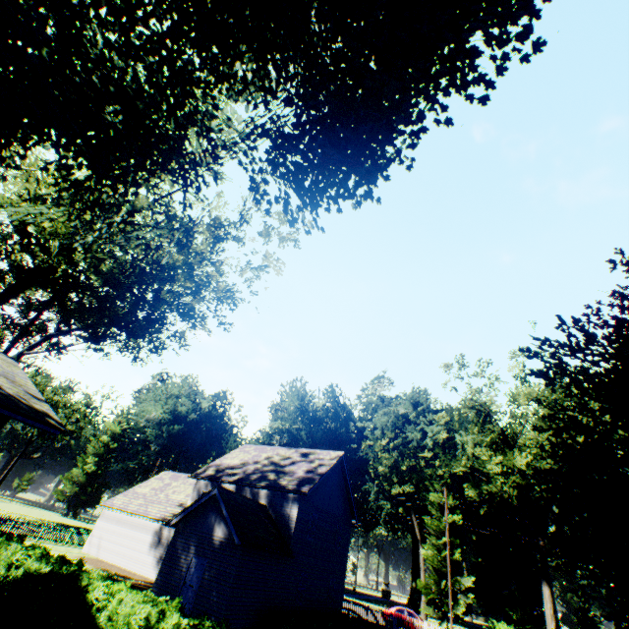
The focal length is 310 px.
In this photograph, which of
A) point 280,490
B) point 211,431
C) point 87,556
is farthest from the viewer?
point 211,431

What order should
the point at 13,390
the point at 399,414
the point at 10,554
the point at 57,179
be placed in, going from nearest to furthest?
the point at 13,390 → the point at 10,554 → the point at 57,179 → the point at 399,414

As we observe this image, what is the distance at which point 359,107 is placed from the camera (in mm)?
9078

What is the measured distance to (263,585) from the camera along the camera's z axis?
17734 millimetres

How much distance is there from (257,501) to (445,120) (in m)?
23.8

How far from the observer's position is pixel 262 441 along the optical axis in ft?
199

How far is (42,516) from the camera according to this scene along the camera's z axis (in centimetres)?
5309

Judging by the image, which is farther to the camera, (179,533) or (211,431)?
(211,431)

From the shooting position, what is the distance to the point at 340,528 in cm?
2694

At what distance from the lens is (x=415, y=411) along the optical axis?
60375 mm

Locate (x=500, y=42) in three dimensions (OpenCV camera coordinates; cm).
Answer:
(367, -535, 620)

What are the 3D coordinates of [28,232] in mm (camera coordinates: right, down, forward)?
(-15674, -4505, 17266)

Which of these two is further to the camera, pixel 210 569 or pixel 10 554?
pixel 210 569

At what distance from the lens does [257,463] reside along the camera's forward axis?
90.8 ft

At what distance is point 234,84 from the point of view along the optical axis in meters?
10.5

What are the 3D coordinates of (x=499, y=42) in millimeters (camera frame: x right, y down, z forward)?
(3654, -5360, 6203)

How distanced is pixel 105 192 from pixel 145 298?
447 inches

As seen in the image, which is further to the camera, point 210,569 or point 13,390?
point 210,569

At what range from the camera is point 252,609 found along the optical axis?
16.7m

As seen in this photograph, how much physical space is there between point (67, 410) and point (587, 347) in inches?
2706

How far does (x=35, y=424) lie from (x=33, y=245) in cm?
1458

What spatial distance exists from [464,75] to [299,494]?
78.5 ft

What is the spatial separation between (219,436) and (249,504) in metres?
61.2
